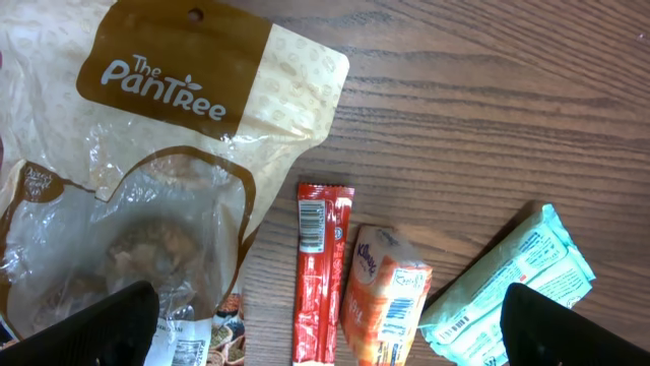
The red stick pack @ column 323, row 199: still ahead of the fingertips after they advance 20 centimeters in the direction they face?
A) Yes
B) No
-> B) No
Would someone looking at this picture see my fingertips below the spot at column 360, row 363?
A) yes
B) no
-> B) no
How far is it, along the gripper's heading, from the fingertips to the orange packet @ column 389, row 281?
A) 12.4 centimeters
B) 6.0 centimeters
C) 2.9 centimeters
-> B) 6.0 centimeters
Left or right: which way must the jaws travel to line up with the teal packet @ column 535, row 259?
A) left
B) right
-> B) right
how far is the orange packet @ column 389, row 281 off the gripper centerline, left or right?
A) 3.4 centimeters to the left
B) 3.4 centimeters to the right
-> B) 3.4 centimeters to the right
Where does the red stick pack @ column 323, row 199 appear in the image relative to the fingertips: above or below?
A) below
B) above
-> B) above
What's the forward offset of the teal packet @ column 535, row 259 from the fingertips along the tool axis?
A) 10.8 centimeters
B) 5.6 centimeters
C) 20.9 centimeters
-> A) 10.8 centimeters
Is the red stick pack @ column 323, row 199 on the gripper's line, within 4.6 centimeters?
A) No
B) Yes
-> B) Yes
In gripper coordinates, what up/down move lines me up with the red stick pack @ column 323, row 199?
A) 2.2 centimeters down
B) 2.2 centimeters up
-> A) 2.2 centimeters down
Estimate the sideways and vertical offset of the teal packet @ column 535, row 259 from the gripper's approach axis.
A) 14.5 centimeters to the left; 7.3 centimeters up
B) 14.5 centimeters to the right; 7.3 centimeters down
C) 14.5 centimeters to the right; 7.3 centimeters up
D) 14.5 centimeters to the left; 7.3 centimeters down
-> B) 14.5 centimeters to the right; 7.3 centimeters down
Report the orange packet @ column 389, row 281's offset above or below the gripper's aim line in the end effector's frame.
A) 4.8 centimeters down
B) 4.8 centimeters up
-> A) 4.8 centimeters down
